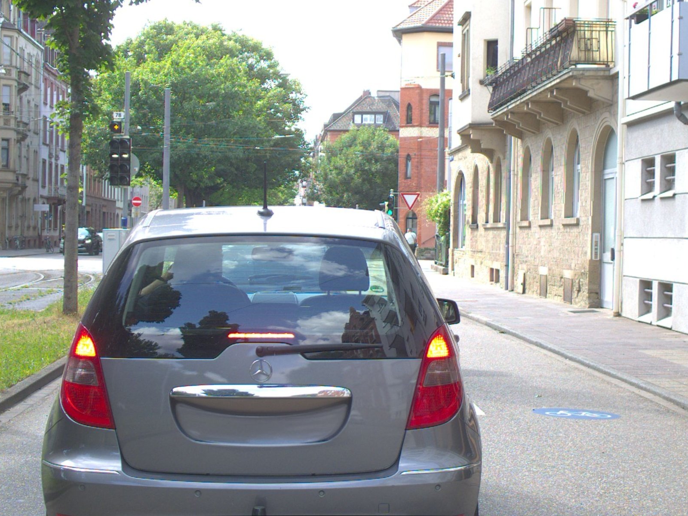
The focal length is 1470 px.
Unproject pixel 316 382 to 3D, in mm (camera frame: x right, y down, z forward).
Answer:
(-105, 466, 5566)

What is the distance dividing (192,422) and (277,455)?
34 cm

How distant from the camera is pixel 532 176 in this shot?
3845 cm

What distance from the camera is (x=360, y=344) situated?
574 cm

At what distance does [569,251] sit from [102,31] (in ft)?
48.5

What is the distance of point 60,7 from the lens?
2034 cm

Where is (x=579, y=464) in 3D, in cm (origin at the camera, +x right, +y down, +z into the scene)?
(156, 136, 980)

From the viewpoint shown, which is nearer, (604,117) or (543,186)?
(604,117)

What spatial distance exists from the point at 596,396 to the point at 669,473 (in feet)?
15.0

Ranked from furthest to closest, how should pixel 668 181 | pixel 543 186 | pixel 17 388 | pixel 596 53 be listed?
pixel 543 186 → pixel 596 53 → pixel 668 181 → pixel 17 388

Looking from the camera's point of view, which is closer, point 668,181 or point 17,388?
point 17,388

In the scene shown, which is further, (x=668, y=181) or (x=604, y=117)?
(x=604, y=117)

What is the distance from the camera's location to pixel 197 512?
5464 millimetres

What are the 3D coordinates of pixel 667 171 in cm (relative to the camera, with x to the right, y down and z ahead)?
(544, -144, 2485)

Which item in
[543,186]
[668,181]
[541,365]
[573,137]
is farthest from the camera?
[543,186]

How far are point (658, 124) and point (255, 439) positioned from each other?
20782 mm

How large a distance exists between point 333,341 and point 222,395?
2.29 feet

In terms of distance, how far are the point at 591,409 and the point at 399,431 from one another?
798cm

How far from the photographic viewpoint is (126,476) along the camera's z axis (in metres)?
5.59

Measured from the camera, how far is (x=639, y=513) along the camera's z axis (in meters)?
8.19

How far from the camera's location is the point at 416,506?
18.0 feet

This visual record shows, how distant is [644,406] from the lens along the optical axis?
13531 millimetres

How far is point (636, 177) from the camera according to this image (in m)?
26.7
